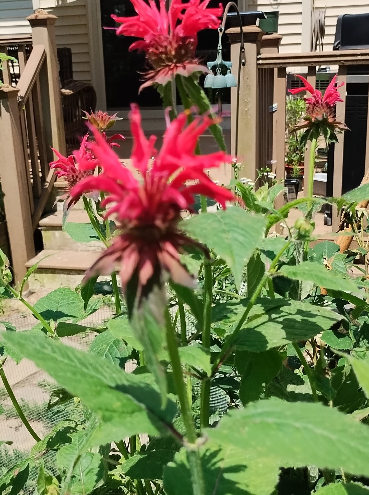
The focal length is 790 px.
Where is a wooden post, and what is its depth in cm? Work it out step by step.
Position in the image: (339, 147)
Edge pixels: (335, 230), (344, 65)
Size in pixels = √((344 − 335)² + (230 − 65)²) = 165 px
True size ≈ 66.4 cm
Depth = focal length × true size ÷ size in pixels = 790 × 66.4 ÷ 165 = 317.9 cm
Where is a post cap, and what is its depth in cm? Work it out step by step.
Position in the image: (41, 17)
Edge pixels: (26, 17), (57, 17)
Size in pixels = 57 − 26 = 31 px
True size ≈ 14.6 cm
Depth = focal length × true size ÷ size in pixels = 790 × 14.6 ÷ 31 = 372.1 cm
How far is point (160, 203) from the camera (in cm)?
73.8
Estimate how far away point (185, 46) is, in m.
0.998
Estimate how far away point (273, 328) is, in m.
0.982
